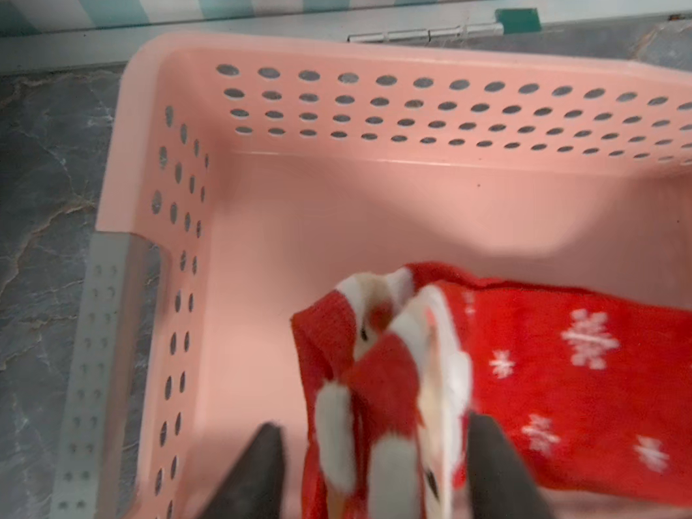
For the matching Santa sock near [638, 401] to get to the basket near [303, 164], it must be dragged across the image to the left.
Considering only the image's vertical axis, the way the basket near [303, 164] lies from the matching Santa sock near [638, 401] is up.
